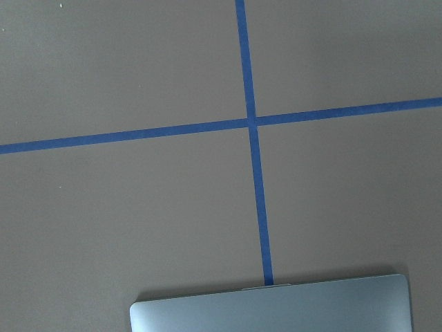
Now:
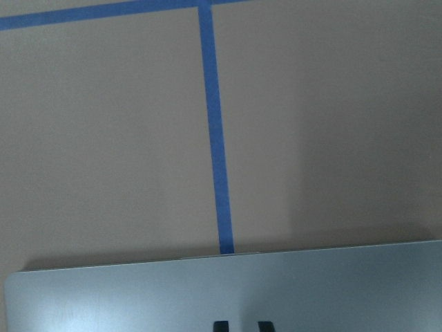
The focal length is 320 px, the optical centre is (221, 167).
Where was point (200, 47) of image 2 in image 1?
[249, 154]
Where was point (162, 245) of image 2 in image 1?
[228, 281]
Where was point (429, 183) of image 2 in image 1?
[394, 238]
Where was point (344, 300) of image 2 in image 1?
[343, 311]
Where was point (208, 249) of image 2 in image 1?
[258, 282]
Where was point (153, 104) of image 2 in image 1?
[220, 191]
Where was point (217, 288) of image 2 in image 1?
[266, 307]
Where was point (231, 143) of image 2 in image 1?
[271, 215]
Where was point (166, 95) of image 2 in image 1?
[227, 185]
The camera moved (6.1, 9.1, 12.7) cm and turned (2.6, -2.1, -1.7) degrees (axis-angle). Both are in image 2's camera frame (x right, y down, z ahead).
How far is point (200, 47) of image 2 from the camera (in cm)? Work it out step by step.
Match in image 1: (249, 154)
Lens distortion: small
Corrected for the turn = (249, 154) rotated by (-2.6, 2.1, 1.7) degrees = (261, 170)
Shift in y = 170 − 47 = 123 px
Pixels from centre = 170 − 167 = 3 px
Depth = (focal length × move down − pixels from centre × move ahead) ÷ shift = (320 × 9.1 − 3 × 12.7) ÷ 123 = (2912 − 38.1) ÷ 123 = 2873.9 ÷ 123 = 23.4 cm
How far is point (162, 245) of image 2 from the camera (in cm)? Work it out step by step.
Match in image 1: (228, 281)
Lens distortion: small
Corrected for the turn = (228, 281) rotated by (-2.6, 2.1, 1.7) degrees = (236, 298)
Shift in x = 236 − 162 = 74 px
Pixels from centre = 236 − 221 = 15 px
Depth = (focal length × move right − pixels from centre × move ahead) ÷ shift = (320 × 6.1 − 15 × 12.7) ÷ 74 = (1952 − 190.5) ÷ 74 = 1761.5 ÷ 74 = 23.8 cm
